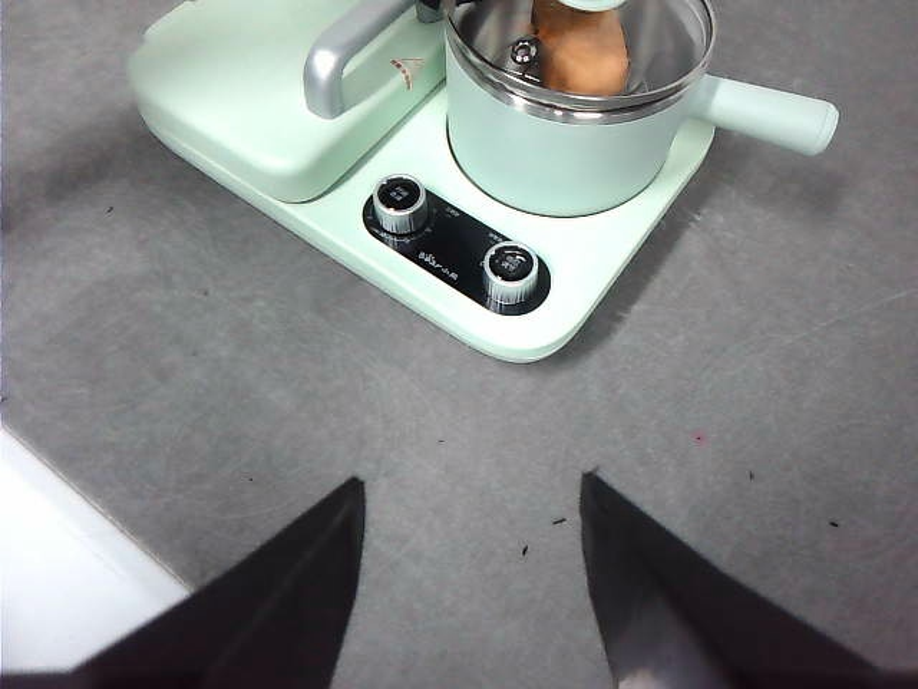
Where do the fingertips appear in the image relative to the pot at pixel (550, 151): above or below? below
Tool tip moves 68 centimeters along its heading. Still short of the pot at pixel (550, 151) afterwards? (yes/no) no
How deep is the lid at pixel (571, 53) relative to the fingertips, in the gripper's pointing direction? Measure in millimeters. 301 millimeters
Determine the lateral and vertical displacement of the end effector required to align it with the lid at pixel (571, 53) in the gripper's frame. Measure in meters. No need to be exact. 0.06 meters to the right, 0.09 meters up
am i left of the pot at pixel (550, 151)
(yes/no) yes
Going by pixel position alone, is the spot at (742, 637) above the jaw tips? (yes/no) no
